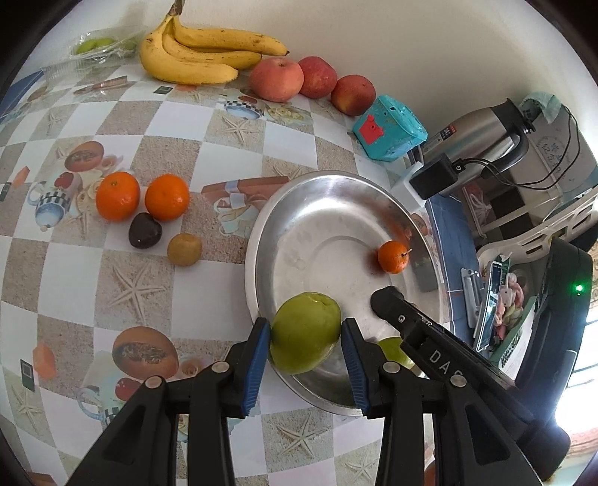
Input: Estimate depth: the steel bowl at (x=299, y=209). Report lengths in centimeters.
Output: 21.0 centimeters
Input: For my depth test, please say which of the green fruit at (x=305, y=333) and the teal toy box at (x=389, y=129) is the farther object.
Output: the teal toy box
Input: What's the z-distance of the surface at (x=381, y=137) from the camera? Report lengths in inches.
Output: 10.9 inches
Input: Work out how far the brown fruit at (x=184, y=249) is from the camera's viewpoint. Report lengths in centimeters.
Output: 14.3 centimeters
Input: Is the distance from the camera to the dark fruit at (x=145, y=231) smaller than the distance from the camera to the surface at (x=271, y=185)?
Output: yes
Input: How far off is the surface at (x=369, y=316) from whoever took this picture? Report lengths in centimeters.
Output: 22.5 centimeters
